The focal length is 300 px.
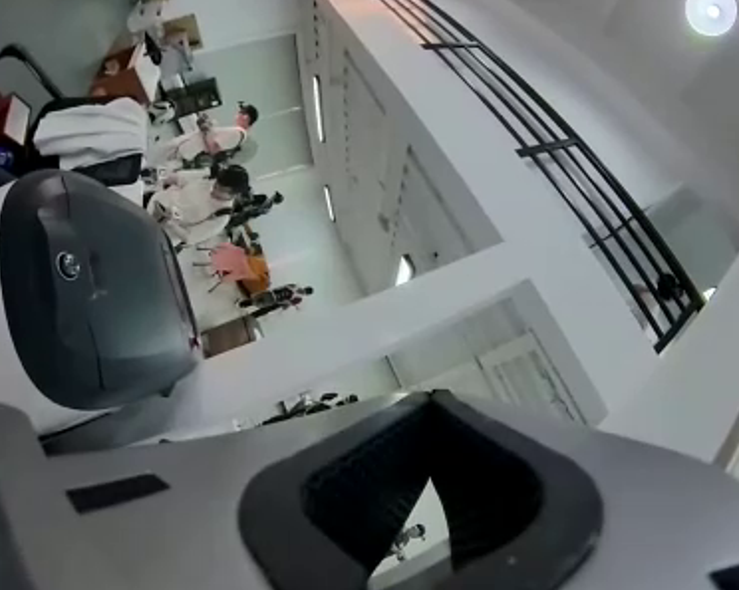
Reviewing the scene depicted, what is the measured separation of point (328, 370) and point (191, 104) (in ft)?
18.102

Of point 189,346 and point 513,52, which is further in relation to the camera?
point 513,52

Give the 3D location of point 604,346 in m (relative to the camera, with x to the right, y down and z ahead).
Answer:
(1.059, 0.280, 1.129)

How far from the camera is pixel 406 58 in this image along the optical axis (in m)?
1.913

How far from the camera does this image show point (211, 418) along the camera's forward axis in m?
1.075

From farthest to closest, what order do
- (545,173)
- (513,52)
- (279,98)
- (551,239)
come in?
(279,98), (513,52), (545,173), (551,239)

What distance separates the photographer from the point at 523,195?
4.634 ft

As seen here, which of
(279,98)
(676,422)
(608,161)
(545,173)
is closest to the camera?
(676,422)

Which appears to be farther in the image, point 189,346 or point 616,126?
point 616,126

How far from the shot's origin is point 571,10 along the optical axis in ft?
6.968

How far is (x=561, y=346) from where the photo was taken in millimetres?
1213

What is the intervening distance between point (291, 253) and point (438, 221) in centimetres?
409.1

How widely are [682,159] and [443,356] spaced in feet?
11.352

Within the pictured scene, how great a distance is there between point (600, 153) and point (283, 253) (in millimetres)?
5488

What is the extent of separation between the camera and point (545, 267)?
1268mm

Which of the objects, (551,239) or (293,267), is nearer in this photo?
(551,239)

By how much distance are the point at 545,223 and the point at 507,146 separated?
58.9cm

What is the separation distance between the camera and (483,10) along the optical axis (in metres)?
2.952

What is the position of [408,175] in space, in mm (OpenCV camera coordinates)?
(338, -1104, 2631)

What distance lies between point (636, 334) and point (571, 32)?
12.398 ft

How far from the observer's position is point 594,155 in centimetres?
176.5

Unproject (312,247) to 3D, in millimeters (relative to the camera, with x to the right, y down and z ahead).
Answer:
(-1136, -924, 5985)

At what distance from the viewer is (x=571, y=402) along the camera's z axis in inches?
50.09
